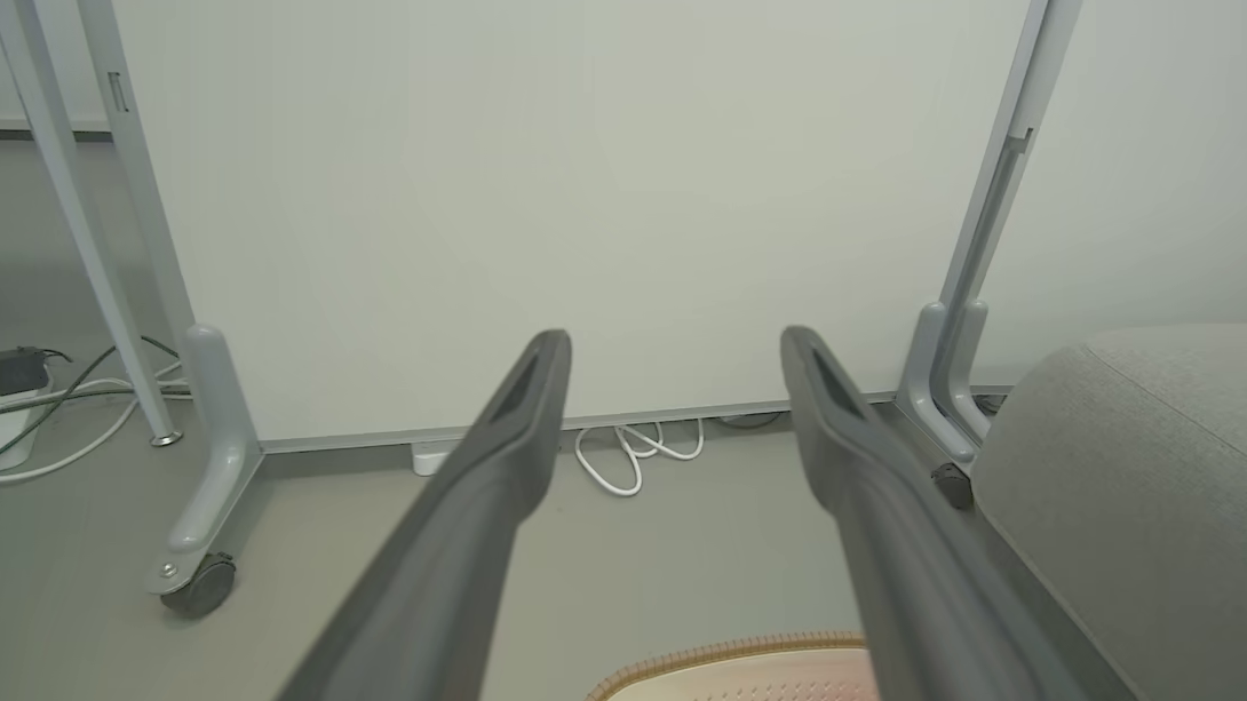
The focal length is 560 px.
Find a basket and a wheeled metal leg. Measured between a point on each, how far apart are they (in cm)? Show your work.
Basket: pixel (771, 683), depth ≈ 44.7 cm
Wheeled metal leg: pixel (187, 559), depth ≈ 54.2 cm
Difference across the image ≈ 57.9 cm
Depth difference = 54.2 - 44.7 = 9.5 cm
Straight-line distance = √(difference across the image² + depth difference²) = √(57.9² + 9.5²) = 58.7 cm
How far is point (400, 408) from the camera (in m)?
0.71
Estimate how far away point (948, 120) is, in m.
0.71
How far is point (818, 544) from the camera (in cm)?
72.0
